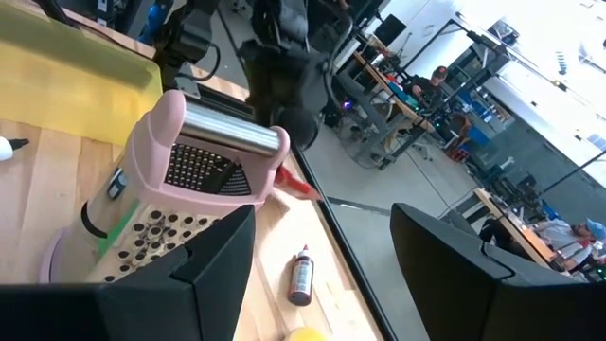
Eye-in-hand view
1. How far are the fingers' ends from the small red bottle at pixel (301,280) (centimetres)?
41.9
